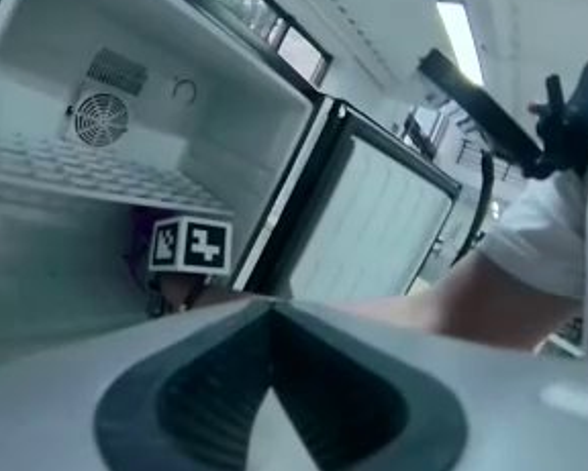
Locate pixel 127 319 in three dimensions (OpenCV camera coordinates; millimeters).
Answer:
(-240, 133, 430)

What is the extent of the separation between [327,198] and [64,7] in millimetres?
412

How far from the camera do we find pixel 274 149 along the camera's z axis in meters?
0.408

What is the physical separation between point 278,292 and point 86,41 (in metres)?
0.421

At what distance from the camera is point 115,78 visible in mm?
338

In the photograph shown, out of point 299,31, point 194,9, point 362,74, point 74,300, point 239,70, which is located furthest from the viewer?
point 362,74

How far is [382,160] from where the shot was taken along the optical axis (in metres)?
0.443

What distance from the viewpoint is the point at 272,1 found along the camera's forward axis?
2.536 meters

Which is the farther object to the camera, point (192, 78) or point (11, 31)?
point (192, 78)

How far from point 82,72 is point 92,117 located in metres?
0.063

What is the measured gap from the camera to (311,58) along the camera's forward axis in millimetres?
3298

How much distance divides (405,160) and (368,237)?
13.8 centimetres

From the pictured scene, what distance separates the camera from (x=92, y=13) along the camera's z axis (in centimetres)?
26.1

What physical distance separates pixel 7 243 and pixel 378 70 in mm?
4282

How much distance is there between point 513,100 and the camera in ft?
9.151

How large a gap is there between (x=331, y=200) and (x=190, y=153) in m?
0.248

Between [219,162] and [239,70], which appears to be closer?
[239,70]

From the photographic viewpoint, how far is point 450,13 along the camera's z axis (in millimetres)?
1592

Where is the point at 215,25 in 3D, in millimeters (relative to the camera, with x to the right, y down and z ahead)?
(-63, -170, 209)

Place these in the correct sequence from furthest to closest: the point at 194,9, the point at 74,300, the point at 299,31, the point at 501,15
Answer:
the point at 299,31 > the point at 501,15 > the point at 74,300 > the point at 194,9

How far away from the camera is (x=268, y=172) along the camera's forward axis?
0.414 meters

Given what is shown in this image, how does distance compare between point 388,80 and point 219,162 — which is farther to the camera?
point 388,80

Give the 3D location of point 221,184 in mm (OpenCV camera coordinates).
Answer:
(-108, -75, 453)
